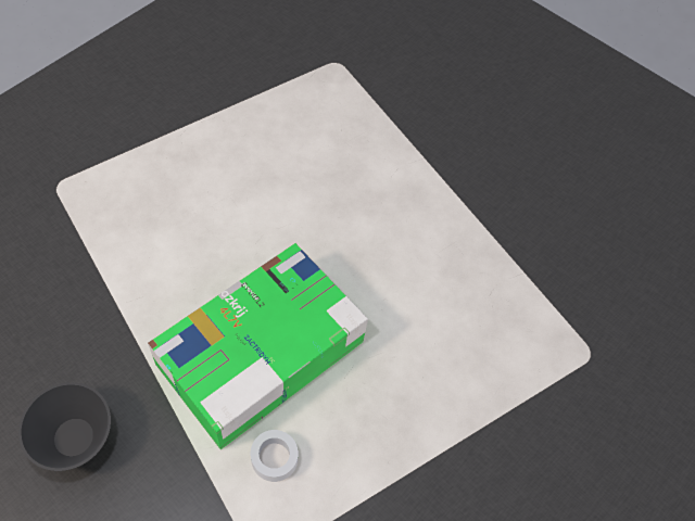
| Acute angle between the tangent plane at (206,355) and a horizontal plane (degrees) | 0 degrees |
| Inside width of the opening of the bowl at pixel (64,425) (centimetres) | 8.7 cm |
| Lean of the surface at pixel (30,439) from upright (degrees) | 30 degrees |
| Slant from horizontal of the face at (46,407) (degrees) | 59 degrees |
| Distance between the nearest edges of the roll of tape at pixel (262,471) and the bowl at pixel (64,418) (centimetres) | 14.5 cm |
